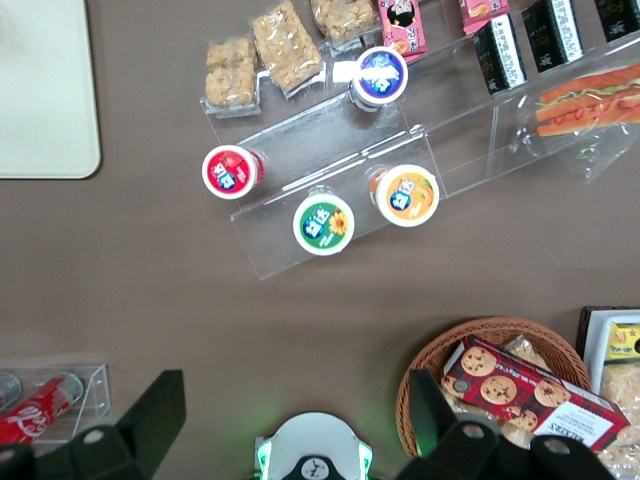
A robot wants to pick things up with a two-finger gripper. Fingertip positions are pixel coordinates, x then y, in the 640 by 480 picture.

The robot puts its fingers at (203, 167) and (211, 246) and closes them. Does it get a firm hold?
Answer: No

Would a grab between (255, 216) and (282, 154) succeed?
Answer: No

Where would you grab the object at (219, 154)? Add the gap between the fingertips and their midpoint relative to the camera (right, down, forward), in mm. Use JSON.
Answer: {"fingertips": [[232, 137], [237, 205]], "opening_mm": 75, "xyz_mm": [-99, -76, 426]}

